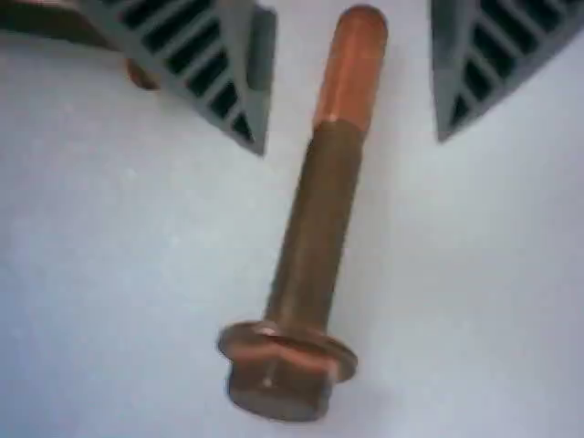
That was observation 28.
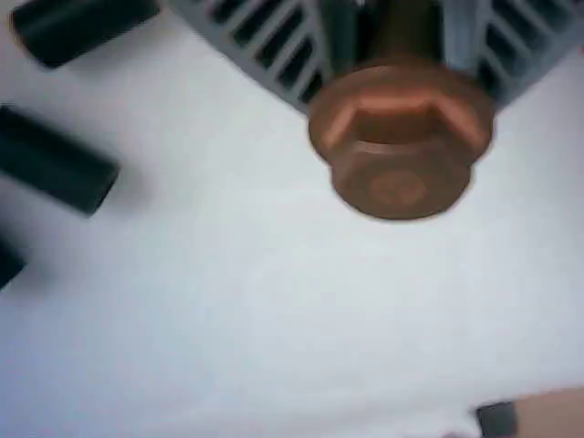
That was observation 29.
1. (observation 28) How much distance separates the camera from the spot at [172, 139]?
Maybe 14.4 cm.
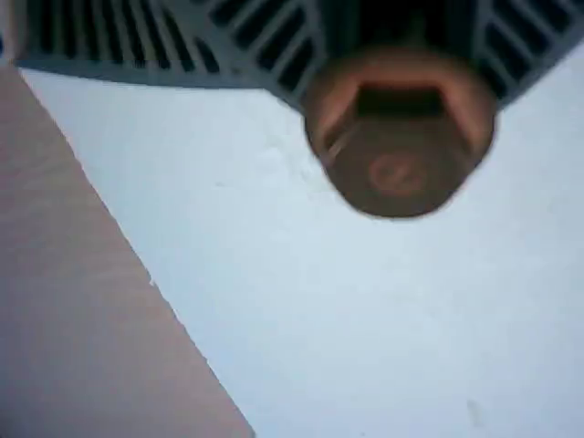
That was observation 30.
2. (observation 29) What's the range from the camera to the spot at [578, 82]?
Looks like 26.2 cm.
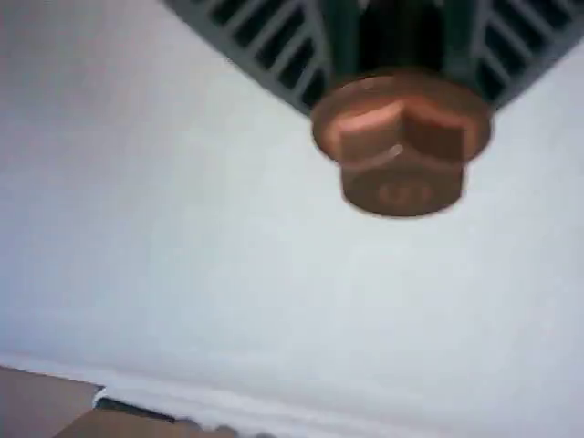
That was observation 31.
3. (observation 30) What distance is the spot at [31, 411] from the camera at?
15.2 cm from the camera.
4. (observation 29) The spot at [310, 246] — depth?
25.4 cm.
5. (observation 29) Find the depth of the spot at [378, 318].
Approximately 24.2 cm.
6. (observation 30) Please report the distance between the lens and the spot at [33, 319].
Close to 16.6 cm.
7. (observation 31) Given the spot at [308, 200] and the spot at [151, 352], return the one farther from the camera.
That would be the spot at [308, 200].
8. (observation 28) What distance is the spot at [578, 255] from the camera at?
That's 16.2 cm.
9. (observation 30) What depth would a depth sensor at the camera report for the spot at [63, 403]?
Depth: 15.9 cm.
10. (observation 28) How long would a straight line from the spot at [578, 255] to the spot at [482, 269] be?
3.7 cm
